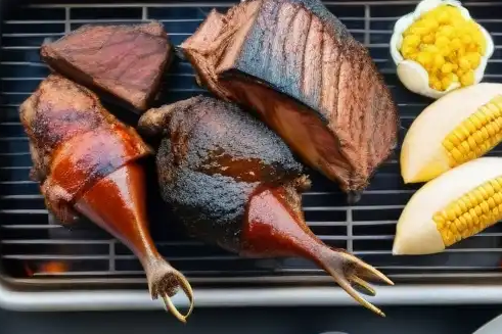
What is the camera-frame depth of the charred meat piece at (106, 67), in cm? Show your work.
Edges: (40, 53), (171, 53)
Actual size parallel to the image plane: about 10.8 cm
Apparent size = 171 - 40 = 131 px
Focal length: about 940 px
Depth = focal length * actual size / apparent size = 940 * 10.8 / 131 = 77.5 cm
